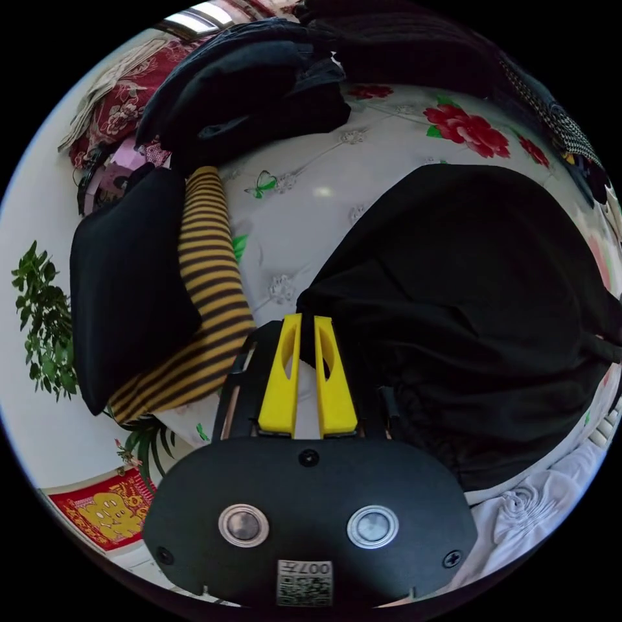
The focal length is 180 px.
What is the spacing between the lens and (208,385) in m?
0.171

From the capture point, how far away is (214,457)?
1.66 inches

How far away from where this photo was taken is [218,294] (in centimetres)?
17.9

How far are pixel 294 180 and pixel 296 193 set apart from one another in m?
0.025

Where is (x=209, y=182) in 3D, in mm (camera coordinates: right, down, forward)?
(-166, -211, 211)

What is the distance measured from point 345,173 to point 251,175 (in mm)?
154

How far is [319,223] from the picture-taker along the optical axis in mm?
199

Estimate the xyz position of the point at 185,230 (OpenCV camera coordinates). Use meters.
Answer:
(-0.155, -0.102, 0.172)

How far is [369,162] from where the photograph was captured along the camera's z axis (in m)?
0.179

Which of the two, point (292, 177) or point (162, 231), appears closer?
point (162, 231)

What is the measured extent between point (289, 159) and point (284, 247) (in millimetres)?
151

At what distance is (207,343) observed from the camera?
0.572 feet

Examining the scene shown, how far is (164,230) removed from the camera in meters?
0.126

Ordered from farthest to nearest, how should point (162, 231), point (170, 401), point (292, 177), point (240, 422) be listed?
point (292, 177) > point (170, 401) > point (162, 231) > point (240, 422)

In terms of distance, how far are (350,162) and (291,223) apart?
11.8cm

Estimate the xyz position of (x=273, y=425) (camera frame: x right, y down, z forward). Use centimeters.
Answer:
(-1.6, 4.1, 6.0)

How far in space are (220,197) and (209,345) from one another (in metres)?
0.221

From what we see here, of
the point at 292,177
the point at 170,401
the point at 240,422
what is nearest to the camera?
the point at 240,422

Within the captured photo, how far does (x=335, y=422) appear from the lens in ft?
0.204

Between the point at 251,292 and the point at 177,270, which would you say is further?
the point at 251,292

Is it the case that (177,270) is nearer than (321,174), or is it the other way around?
(177,270)

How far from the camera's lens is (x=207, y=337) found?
175 millimetres

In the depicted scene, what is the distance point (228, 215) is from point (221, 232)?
0.212 feet
